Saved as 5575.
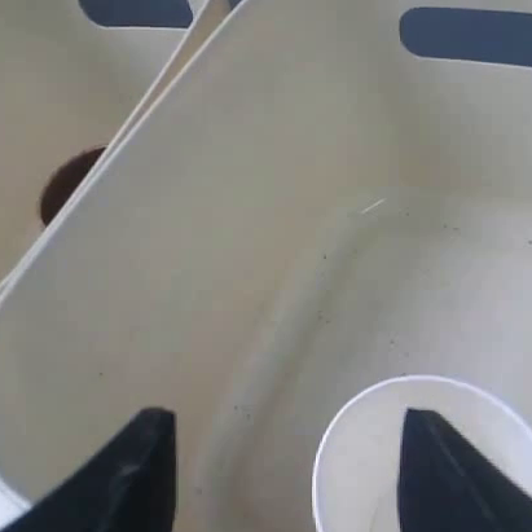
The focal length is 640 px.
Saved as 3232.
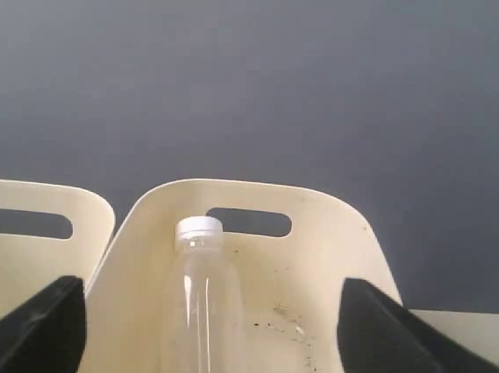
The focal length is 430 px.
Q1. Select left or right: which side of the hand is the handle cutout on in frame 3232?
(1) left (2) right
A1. (1)

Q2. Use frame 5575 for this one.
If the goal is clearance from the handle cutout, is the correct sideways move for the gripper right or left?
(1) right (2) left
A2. (2)

